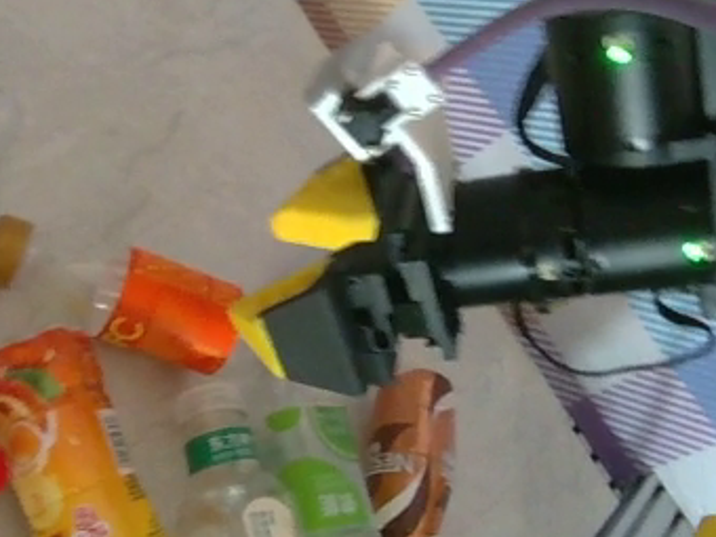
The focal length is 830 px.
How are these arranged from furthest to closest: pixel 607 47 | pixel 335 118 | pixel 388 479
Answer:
pixel 388 479
pixel 335 118
pixel 607 47

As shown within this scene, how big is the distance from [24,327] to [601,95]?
329mm

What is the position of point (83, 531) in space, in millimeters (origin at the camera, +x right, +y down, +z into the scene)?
(-125, 120, 366)

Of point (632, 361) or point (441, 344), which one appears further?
point (632, 361)

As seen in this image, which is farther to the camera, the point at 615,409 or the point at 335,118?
the point at 615,409

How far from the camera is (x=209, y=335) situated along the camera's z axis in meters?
0.471

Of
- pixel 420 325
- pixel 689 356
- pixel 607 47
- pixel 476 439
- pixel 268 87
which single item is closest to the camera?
pixel 607 47

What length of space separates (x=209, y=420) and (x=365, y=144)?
0.683 feet

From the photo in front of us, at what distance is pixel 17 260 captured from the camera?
1.410ft

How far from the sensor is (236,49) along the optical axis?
28.68 inches

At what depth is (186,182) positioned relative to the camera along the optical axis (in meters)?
0.603

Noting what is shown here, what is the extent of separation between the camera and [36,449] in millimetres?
374

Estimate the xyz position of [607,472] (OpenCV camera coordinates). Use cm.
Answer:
(23.7, 19.6, 83.0)

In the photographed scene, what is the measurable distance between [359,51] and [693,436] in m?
0.622

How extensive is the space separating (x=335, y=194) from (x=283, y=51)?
0.407 metres

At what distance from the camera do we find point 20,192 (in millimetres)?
497

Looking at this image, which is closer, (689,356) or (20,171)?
(20,171)

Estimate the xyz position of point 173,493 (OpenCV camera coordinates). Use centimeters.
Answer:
(-10.6, 13.0, 47.0)

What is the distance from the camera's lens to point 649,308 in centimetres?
80.3

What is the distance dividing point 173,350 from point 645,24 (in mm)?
301

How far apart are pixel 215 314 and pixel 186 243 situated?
114 mm

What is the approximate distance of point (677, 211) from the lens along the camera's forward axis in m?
0.326

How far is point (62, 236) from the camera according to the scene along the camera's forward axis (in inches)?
19.78
